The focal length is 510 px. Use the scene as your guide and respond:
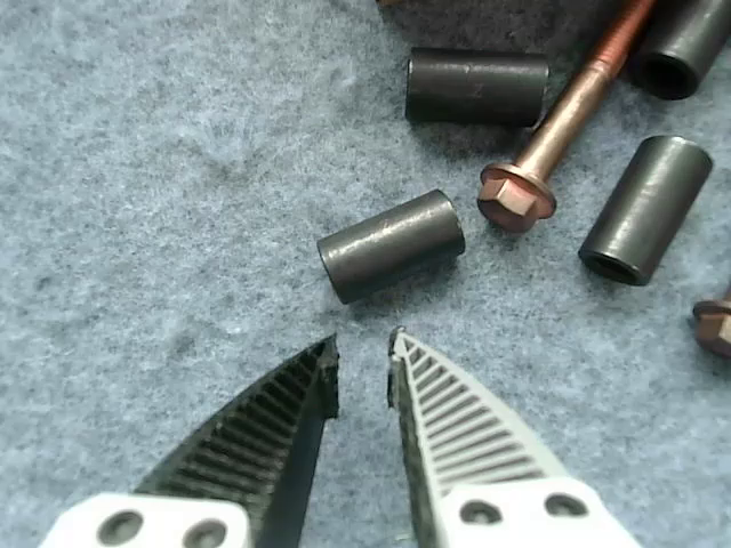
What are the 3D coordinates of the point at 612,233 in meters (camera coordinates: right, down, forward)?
(0.059, -0.010, 0.123)

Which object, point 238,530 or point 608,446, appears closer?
point 238,530

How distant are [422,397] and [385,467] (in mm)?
42

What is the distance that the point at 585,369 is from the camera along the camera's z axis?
5.27 inches

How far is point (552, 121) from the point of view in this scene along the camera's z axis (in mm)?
131

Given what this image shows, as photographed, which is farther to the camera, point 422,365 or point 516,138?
point 516,138

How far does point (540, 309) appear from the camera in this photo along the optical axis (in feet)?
0.447

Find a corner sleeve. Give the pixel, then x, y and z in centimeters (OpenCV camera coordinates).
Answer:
(685, 39), at (7.8, -5.7, 12.6)

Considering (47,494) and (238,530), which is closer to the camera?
(238,530)

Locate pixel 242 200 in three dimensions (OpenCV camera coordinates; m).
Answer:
(-0.034, -0.020, 0.143)

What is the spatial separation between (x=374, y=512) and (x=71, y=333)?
95 millimetres

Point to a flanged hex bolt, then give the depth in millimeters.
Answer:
[516, 198], 124 millimeters

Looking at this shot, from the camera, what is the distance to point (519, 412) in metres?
0.134

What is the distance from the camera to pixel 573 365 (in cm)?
13.4

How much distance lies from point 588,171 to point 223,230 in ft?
0.330

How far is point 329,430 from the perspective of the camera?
0.446ft

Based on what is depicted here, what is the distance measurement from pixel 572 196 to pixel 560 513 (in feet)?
0.292

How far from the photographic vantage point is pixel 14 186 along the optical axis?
14.7 centimetres

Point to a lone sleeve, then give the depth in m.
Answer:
[391, 244], 0.125 m

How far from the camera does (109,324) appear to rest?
142 mm
